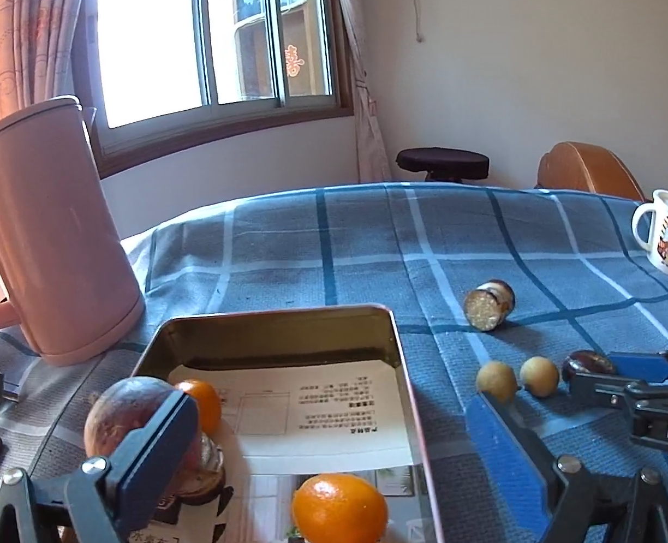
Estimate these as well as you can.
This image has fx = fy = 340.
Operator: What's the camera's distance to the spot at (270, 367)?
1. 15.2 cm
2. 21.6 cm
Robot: 2.
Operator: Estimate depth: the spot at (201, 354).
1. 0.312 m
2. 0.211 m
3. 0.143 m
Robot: 2.
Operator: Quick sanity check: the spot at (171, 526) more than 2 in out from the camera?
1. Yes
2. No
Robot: 1.
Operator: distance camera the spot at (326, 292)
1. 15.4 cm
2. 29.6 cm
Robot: 2.
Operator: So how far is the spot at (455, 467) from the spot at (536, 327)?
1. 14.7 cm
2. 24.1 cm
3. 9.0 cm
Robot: 1.
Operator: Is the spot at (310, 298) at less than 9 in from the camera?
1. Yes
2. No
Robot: 2.
